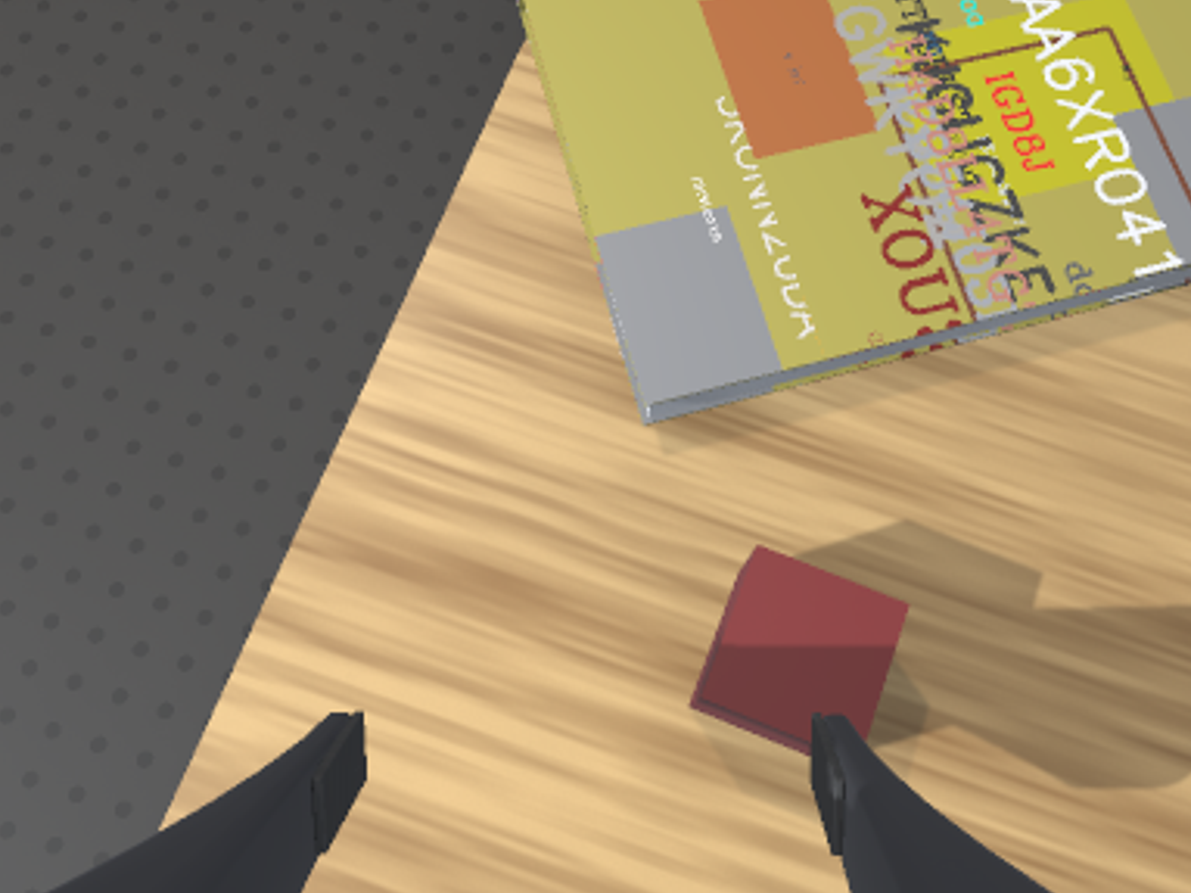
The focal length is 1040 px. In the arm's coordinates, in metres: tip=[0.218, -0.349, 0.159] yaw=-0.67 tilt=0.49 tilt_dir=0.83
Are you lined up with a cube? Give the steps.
Cube: pixel (797, 651)
Going straight down, the gripper lands at: (594, 752)
Error right in the image ≈ 0.041 m
Error up in the image ≈ 0.019 m
Image right, in the arm's axes = (cos(yaw), sin(yaw)) = (cos(-0.67), sin(-0.67)) = (0.784, -0.621)
Image up, in the arm's axes = (-sin(yaw), cos(yaw)) = (0.621, 0.784)
Move = error right × image right + error up × image up = 0.041 × (0.784, -0.621) + 0.019 × (0.621, 0.784) = (0.044, -0.011) m
Target = tip + move = (0.218, -0.349) + (0.044, -0.011) = (0.262, -0.360) m
Length of the move = √(0.044² + (-0.011)²) = 0.045 m
Lined up (within 0.02 m)? 0.045 ≥ 0.02, so no
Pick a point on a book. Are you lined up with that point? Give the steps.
Book: pixel (906, 132)
Going straight down, the gripper lands at: (594, 752)
Error right in the image ≈ 0.076 m
Error up in the image ≈ 0.152 m
Image right, in the arm's axes = (cos(yaw), sin(yaw)) = (cos(-0.67), sin(-0.67)) = (0.784, -0.621)
Image up, in the arm's axes = (-sin(yaw), cos(yaw)) = (0.621, 0.784)
Move = error right × image right + error up × image up = 0.076 × (0.784, -0.621) + 0.152 × (0.621, 0.784) = (0.154, 0.072) m
Target = tip + move = (0.218, -0.349) + (0.154, 0.072) = (0.372, -0.277) m
Length of the move = √(0.154² + 0.072²) = 0.170 m
Lined up (within 0.02 m)? 0.170 ≥ 0.02, so no
